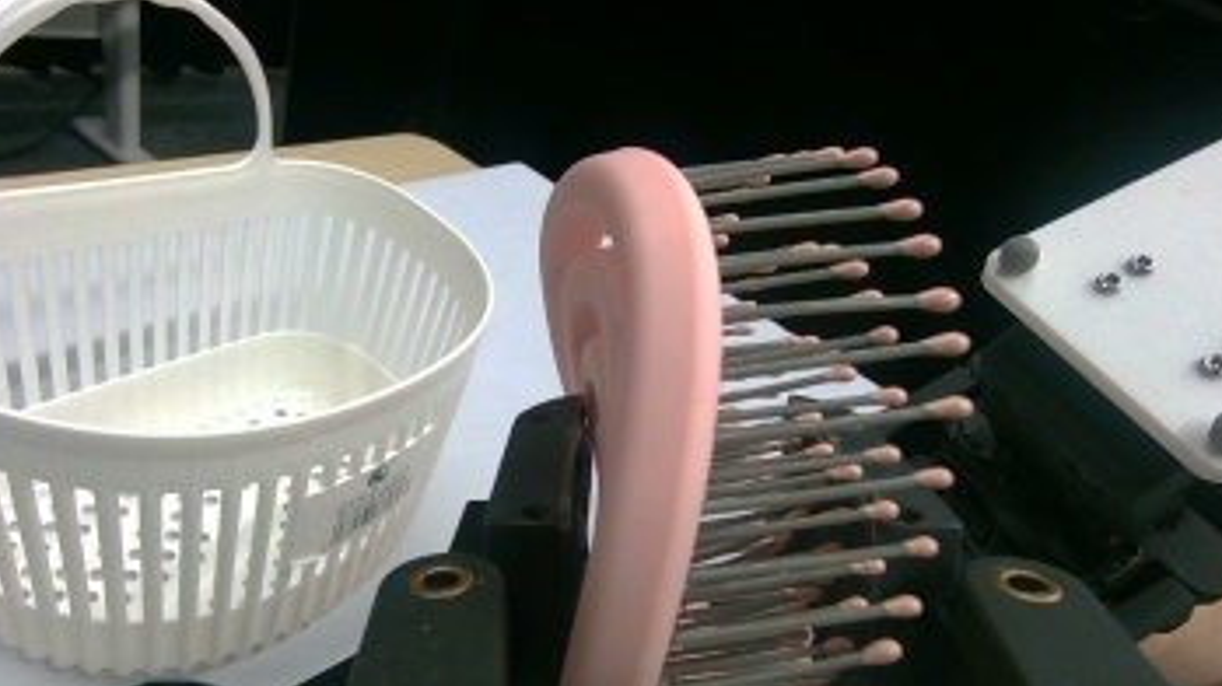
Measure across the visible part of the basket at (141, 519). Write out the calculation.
Physical size ≈ 16.8 cm
Edges: (5, 646), (269, 120)
Size in pixels = √((269 - 5)² + (646 - 120)²) = 589 px
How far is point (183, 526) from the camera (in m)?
0.175
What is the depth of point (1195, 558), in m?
0.159
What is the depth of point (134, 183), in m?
0.217
